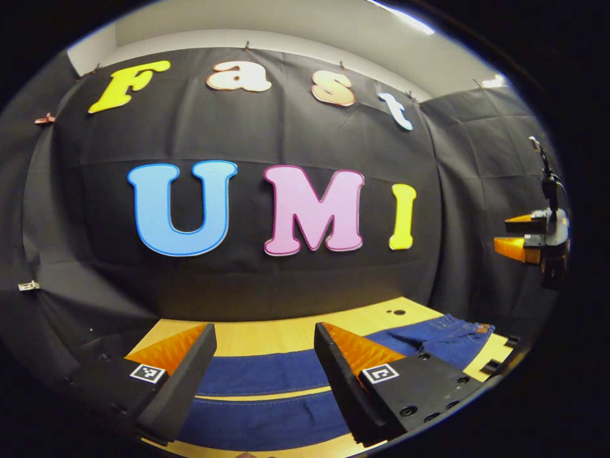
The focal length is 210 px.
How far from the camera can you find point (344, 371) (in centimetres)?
7.5

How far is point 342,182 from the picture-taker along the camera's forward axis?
0.655 meters

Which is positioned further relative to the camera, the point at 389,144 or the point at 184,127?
the point at 389,144

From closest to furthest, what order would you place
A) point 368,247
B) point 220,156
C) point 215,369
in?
point 215,369 < point 220,156 < point 368,247

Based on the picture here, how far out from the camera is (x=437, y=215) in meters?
0.864

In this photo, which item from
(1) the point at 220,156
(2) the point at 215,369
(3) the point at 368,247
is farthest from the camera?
(3) the point at 368,247

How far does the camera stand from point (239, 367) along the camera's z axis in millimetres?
370

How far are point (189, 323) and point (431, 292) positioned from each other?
113.3cm

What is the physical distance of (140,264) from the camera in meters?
0.462

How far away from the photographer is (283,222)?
0.597 meters

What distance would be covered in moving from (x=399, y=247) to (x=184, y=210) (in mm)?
796

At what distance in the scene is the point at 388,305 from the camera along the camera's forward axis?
2.624 ft

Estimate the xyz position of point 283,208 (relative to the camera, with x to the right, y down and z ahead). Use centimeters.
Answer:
(-6.4, -6.7, 59.4)

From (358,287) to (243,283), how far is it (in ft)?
1.415

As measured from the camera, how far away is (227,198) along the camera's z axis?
1.760 feet

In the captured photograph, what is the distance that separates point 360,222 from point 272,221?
31.7cm

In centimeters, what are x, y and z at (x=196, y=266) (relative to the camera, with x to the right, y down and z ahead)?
(-32.0, 12.7, 53.2)

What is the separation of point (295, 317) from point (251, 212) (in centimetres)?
44.8

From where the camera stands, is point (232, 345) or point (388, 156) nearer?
point (232, 345)

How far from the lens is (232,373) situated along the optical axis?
0.343 metres

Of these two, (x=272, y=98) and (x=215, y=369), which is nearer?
(x=215, y=369)

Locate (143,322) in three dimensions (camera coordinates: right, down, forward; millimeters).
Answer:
(-561, 390, 484)

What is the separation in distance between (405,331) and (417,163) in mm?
781
